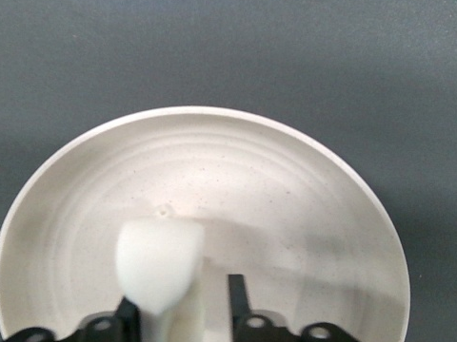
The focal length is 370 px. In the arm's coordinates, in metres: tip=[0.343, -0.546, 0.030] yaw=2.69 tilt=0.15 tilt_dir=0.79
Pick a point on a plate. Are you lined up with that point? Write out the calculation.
Plate: at (292, 220)
Spot straight below the gripper: (189, 311)
Error right in the image ≈ 0.050 m
Error up in the image ≈ 0.032 m
Image right, in the arm's axes = (cos(yaw), sin(yaw)) = (cos(2.69), sin(2.69)) = (-0.900, 0.436)
Image up, in the arm's axes = (-sin(yaw), cos(yaw)) = (-0.436, -0.900)
Move = error right × image right + error up × image up = 0.050 × (-0.900, 0.436) + 0.032 × (-0.436, -0.900) = (-0.059, -0.007) m
Target = tip + move = (0.343, -0.546) + (-0.059, -0.007) = (0.284, -0.553) m
Length of the move = √((-0.059)² + (-0.007)²) = 0.059 m
Lined up (within 0.02 m)? 0.059 ≥ 0.02, so no
